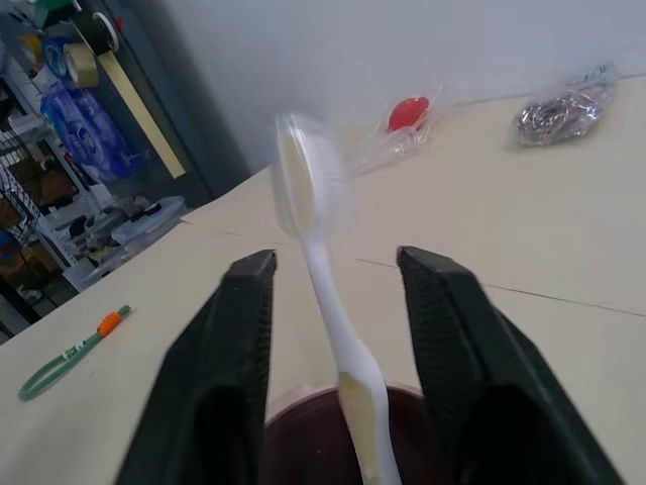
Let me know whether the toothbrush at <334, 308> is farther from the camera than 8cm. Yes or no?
Yes
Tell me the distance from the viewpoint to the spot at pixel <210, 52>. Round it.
Approx. 95cm
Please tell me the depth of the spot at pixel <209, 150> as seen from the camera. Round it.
Approx. 107cm
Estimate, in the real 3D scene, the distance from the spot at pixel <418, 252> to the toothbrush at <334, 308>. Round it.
Approx. 4cm
